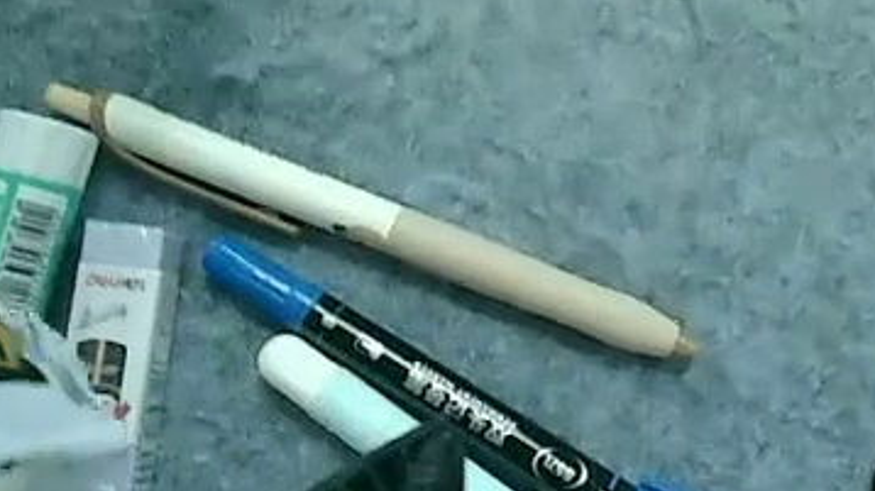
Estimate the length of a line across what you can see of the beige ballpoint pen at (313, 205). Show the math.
Real span ≈ 14.2 cm
Opposite edges: (45, 100), (691, 355)
Apparent span = √((691 - 45)² + (355 - 100)²) = 695 px
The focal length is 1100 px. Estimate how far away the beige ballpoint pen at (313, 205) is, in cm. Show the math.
Distance from the camera = focal length · real span / apparent span = 1100 · 14.2 / 695 = 22.5 cm
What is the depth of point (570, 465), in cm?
21.5
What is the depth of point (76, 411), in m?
0.203
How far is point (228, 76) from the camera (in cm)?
23.4
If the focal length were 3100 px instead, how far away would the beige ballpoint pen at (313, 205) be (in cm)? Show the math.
Distance from the camera = focal length · real span / apparent span = 3100 · 14.2 / 695 = 63.3 cm
